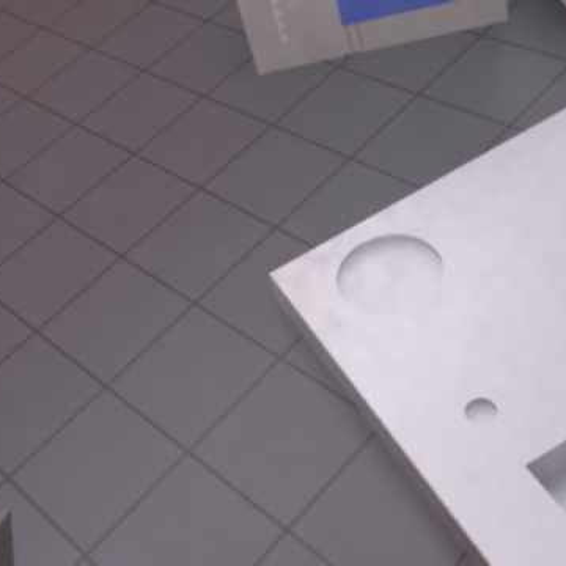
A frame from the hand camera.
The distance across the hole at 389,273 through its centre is 1.6 inches.
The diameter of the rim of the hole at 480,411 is 0.4 inches.
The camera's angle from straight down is 43°.
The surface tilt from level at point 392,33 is 90°.
